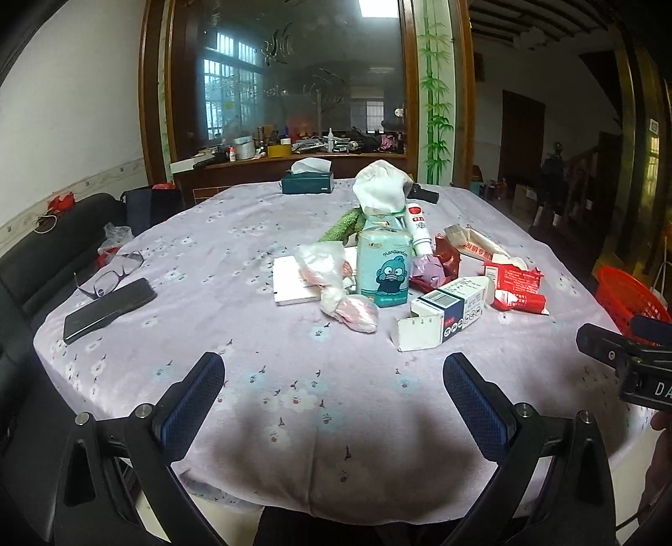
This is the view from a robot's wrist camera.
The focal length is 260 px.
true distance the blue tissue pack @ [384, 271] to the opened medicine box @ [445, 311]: 0.073m.
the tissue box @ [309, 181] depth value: 0.705m.
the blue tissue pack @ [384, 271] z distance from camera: 0.250m.
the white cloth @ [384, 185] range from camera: 0.272m.
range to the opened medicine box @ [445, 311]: 0.204m.
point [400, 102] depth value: 0.952m.
